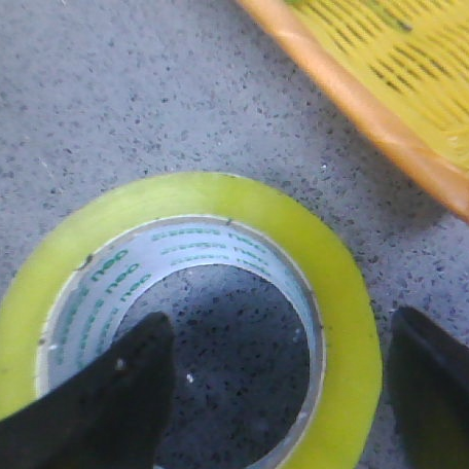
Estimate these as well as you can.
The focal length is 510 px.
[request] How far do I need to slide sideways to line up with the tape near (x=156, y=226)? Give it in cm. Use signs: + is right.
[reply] -3.7
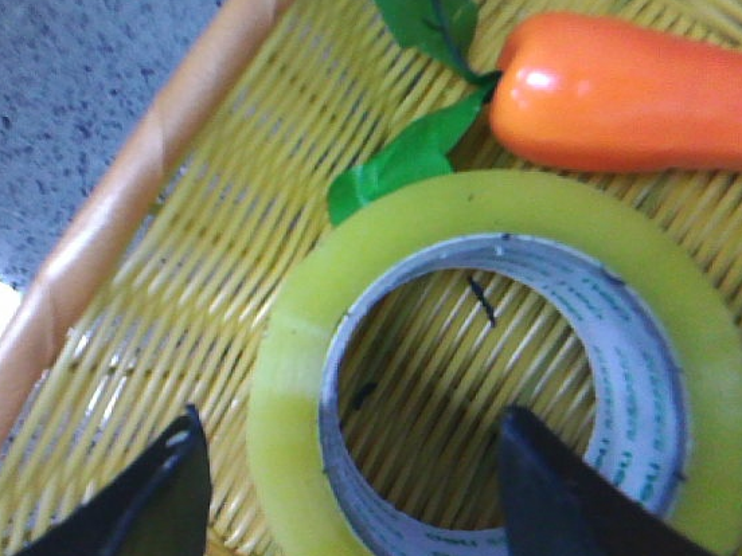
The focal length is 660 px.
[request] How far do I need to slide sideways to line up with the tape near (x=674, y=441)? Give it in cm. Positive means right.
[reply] +7.2
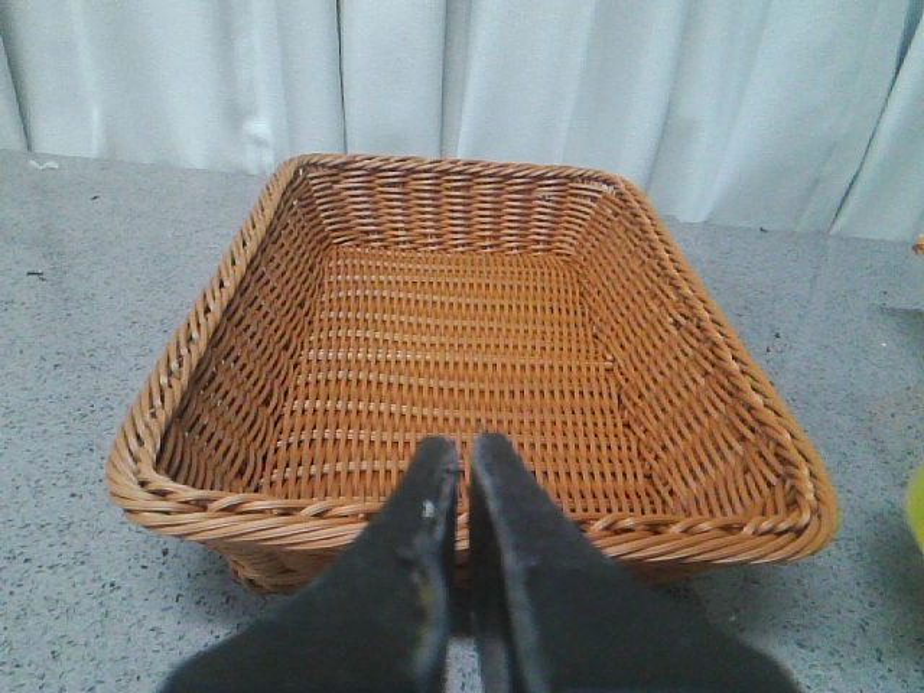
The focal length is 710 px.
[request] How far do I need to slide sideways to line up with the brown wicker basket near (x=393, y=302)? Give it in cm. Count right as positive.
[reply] -3.8
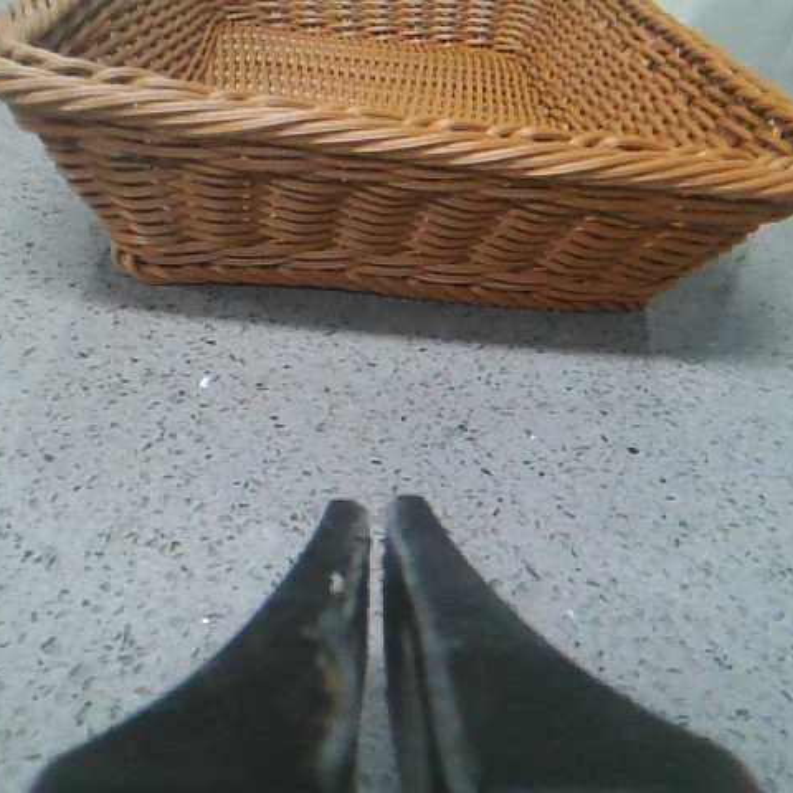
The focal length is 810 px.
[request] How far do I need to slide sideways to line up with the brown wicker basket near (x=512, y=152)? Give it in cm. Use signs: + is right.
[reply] +3.4
